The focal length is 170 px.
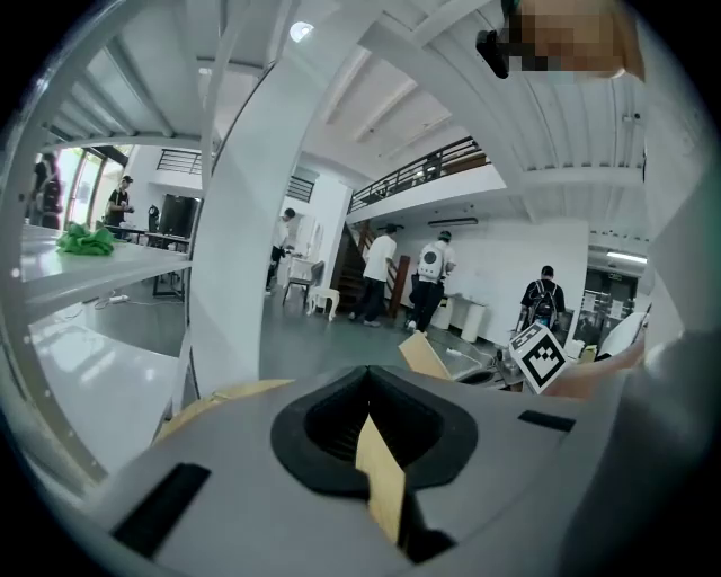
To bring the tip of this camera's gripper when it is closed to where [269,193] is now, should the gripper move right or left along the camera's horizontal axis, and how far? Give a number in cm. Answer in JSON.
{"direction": "left", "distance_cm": 27.4}

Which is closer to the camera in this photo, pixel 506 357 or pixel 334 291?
pixel 506 357

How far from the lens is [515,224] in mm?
2546

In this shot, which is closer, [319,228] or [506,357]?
[506,357]

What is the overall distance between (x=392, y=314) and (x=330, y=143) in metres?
6.274

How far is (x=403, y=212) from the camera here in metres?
3.950

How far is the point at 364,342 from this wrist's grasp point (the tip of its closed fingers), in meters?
2.093

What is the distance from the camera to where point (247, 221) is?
0.403 m

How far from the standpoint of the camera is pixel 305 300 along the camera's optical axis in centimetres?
281.4

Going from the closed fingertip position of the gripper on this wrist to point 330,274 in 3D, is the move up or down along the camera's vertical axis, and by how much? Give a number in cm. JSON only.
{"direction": "up", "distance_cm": 21.8}

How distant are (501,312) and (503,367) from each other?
3568mm

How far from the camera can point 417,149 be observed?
192.04 inches

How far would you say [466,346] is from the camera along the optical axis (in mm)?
2558

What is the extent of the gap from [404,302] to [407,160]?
16.963ft

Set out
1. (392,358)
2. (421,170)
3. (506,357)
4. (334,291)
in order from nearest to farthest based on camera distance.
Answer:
(506,357)
(392,358)
(334,291)
(421,170)

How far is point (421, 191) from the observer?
314.2cm

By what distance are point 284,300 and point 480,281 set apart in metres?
3.767

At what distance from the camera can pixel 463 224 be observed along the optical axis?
3285 millimetres

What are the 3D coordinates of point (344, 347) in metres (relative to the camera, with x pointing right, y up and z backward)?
(-0.210, -0.704, -1.822)

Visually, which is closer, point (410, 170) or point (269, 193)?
point (269, 193)

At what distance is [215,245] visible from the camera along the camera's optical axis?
374mm

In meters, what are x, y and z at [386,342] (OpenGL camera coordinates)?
(0.327, -0.782, -2.231)

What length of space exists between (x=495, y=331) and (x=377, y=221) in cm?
430.2

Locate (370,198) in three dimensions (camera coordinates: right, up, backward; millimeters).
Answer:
(231, 2806, -5175)

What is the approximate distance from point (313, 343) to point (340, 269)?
1.289 meters

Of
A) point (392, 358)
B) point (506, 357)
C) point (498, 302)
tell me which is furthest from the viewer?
point (498, 302)

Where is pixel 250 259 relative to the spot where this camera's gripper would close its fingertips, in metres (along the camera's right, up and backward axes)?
(-0.326, 0.125, -0.317)
